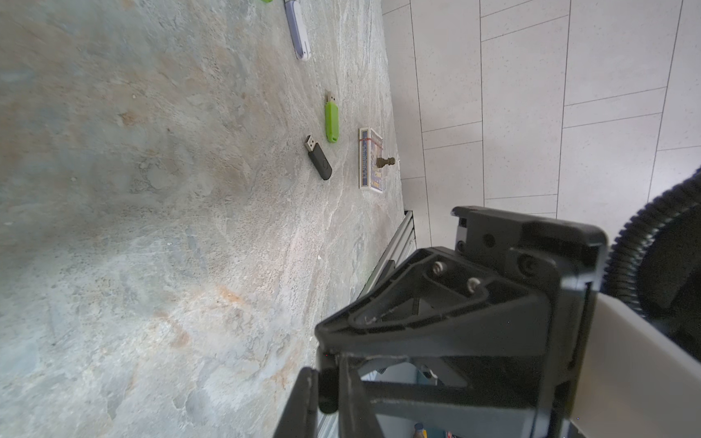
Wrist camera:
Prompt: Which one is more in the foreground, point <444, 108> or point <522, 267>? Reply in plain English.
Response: Closer: point <522, 267>

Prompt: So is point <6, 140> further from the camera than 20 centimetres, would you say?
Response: no

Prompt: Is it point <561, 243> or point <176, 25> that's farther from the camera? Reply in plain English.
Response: Point <176, 25> sits farther back.

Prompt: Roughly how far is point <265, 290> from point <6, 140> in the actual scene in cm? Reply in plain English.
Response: Best guess: 17 centimetres.

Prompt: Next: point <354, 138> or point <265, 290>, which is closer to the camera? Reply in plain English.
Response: Pretty sure it's point <265, 290>.

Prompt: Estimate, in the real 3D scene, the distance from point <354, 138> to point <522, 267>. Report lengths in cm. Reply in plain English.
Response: Approximately 32 centimetres.

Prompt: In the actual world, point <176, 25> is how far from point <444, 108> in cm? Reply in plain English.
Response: It comes to 56 centimetres.

